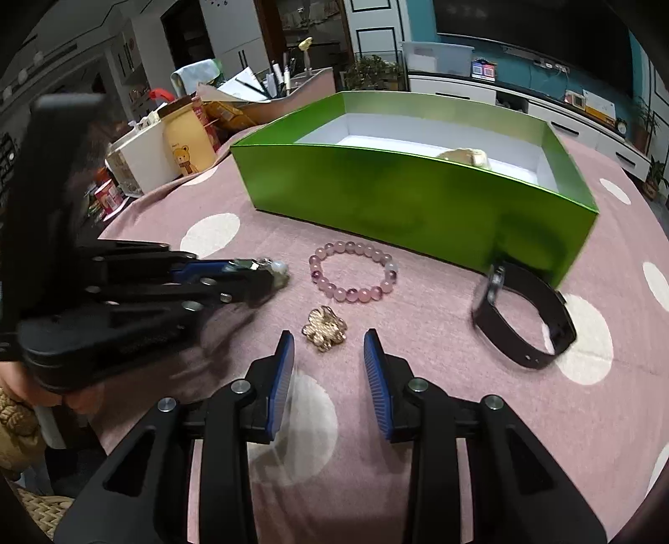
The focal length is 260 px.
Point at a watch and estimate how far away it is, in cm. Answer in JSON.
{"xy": [522, 318], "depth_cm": 12.6}
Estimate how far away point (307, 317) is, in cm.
15.7
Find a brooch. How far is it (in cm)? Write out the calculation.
Pixel: (324, 328)
Edge pixels: (308, 315), (340, 344)
Size in the image = sqrt((340 - 308)**2 + (344 - 315)**2) = 43 px
Physical size ~ 2.4 cm
Distance = focal length * physical size / size in the image = 260 * 2.4 / 43 = 14.5 cm
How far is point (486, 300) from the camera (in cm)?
11.5
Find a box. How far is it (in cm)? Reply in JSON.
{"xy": [409, 196], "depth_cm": 14.4}
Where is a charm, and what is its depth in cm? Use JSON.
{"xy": [278, 270], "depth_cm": 17.0}
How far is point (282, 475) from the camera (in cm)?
9.5
